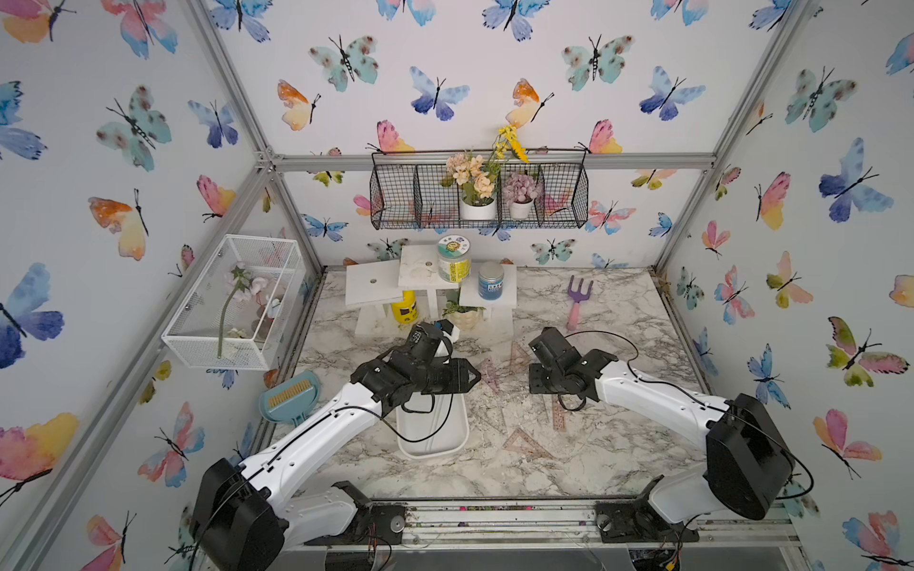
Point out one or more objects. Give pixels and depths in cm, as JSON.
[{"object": "purple flowers white pot", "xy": [521, 189], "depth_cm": 90.9}, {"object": "blue can", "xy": [491, 275], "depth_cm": 88.7}, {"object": "pink small triangle ruler", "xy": [539, 450], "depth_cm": 85.7}, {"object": "pink artificial flower stem", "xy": [236, 277], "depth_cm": 75.5}, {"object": "blue brush dustpan", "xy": [286, 402], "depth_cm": 92.0}, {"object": "green lid jar", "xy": [454, 253], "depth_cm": 83.4}]
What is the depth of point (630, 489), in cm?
80.1
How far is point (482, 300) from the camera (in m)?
0.939
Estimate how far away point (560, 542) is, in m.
0.743
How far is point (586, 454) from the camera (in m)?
0.852
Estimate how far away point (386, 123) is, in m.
0.904
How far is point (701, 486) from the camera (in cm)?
50.9
